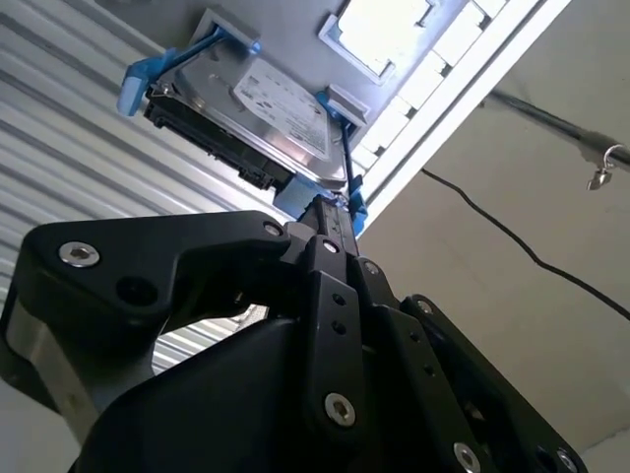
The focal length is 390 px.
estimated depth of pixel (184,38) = 11.2 inches.
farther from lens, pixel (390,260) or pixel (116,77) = Pixel (390,260).
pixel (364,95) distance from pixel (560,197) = 49.8 inches.
